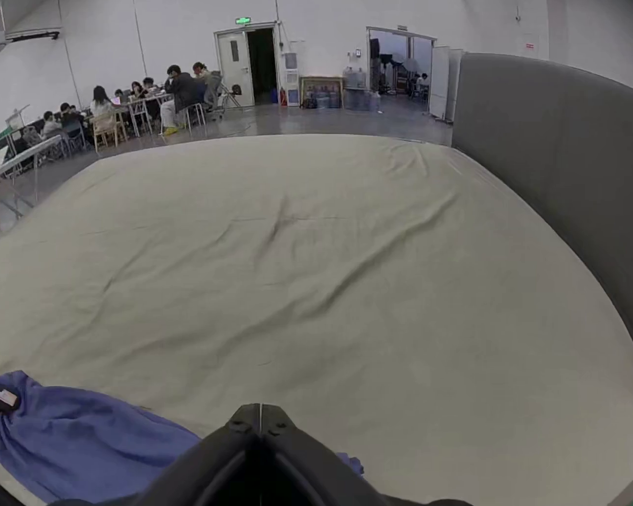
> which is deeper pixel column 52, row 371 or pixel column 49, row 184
pixel column 49, row 184
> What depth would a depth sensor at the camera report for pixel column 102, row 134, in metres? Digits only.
4.14
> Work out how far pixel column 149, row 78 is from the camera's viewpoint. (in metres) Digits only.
4.73
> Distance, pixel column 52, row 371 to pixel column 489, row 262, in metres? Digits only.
0.80
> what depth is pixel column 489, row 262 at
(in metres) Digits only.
0.51
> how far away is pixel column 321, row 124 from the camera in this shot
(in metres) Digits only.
4.45
